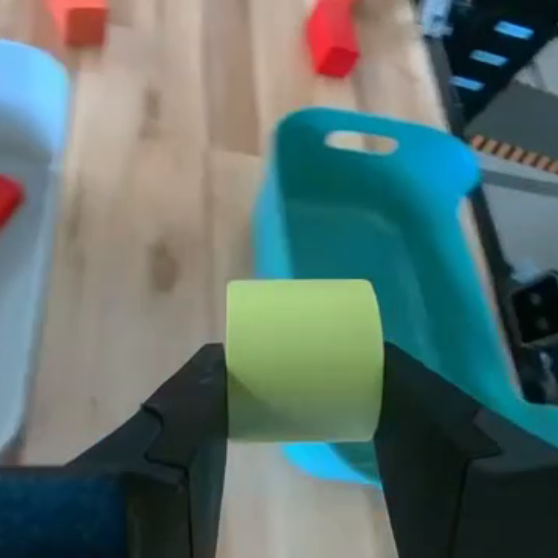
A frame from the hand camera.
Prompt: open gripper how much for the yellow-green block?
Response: 2.9cm

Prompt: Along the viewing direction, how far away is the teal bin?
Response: 36.3cm

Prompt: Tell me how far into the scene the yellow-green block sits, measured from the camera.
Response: 9.7cm

